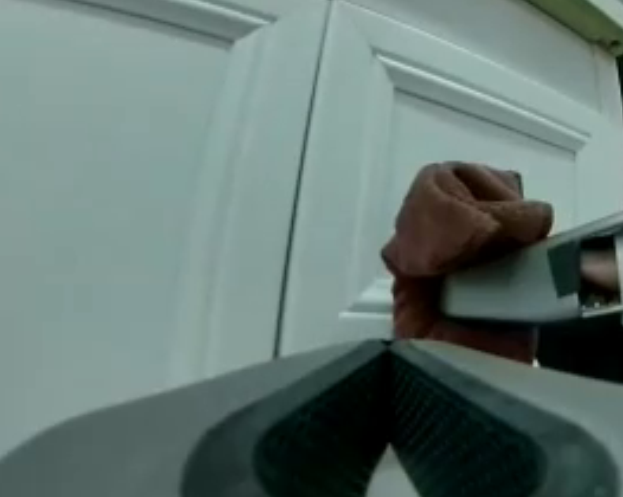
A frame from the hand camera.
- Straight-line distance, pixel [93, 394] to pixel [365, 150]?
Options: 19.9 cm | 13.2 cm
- 19.9 cm
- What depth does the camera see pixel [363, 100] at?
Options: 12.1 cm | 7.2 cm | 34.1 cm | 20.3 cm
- 20.3 cm
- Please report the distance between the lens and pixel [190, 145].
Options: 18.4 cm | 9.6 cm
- 18.4 cm
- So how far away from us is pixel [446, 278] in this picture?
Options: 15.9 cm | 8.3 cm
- 15.9 cm
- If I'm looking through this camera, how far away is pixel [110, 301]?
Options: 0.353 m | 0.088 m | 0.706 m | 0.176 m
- 0.176 m
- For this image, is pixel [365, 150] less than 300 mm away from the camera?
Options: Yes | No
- Yes
